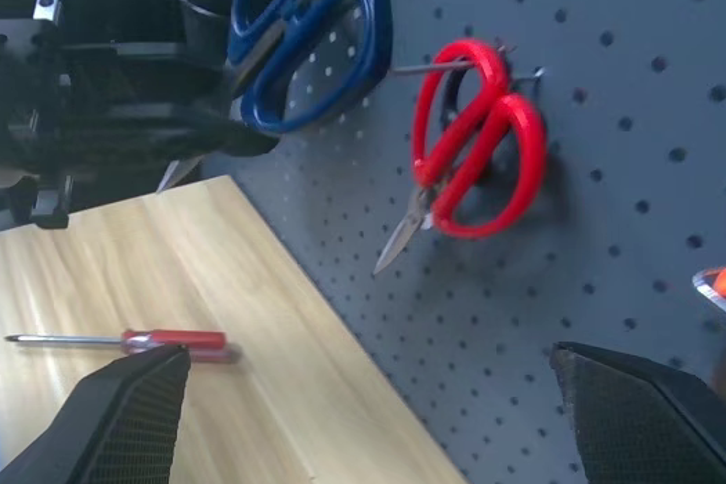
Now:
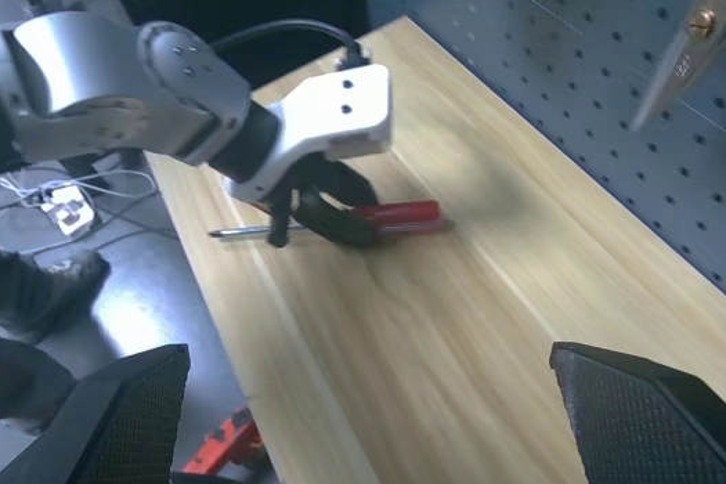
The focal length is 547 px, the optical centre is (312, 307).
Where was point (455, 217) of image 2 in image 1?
[239, 351]
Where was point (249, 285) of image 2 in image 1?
[38, 394]
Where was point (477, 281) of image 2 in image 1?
[248, 408]
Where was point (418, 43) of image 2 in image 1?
[234, 200]
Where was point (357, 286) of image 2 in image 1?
hidden
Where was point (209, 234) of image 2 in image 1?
[6, 338]
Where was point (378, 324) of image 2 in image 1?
hidden
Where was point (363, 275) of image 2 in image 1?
hidden
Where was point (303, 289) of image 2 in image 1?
hidden
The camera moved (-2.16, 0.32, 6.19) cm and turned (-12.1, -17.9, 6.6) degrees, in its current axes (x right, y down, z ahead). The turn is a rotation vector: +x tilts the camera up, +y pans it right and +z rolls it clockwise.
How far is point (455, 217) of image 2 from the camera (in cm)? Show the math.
Match in image 1: (239, 351)
Lens distortion: small
Without the rotation = (239, 351) rotated by (12.1, 17.9, -6.6) degrees = (411, 232)
Parallax in x = 411 - 455 = -44 px
Pixels from centre = 411 - 312 = 99 px
Depth = (focal length · move right - pixels from centre · move ahead) / parallax = (547 · (-2.16) - 99 · 6.19) / (-44) = (-1181.52 - 612.81) / (-44) = -1794.33 / (-44) = 40.8 cm
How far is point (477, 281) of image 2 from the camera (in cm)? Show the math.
Match in image 1: (248, 408)
Lens distortion: small
Without the rotation = (248, 408) rotated by (12.1, 17.9, -6.6) degrees = (426, 288)
Parallax in x = 426 - 477 = -51 px
Pixels from centre = 426 - 312 = 114 px
Depth = (focal length · move right - pixels from centre · move ahead) / parallax = (547 · (-2.16) - 114 · 6.19) / (-51) = (-1181.52 - 705.66) / (-51) = -1887.18 / (-51) = 37.0 cm
